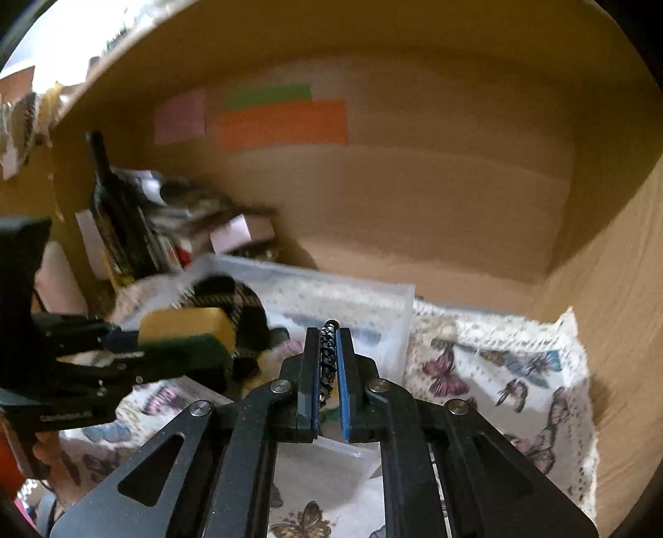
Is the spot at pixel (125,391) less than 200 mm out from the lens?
Yes

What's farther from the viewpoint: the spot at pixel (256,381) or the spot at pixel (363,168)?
I'd go with the spot at pixel (363,168).

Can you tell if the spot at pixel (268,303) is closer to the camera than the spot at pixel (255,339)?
No

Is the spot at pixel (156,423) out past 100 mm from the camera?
Yes

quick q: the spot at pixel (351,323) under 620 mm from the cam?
Yes

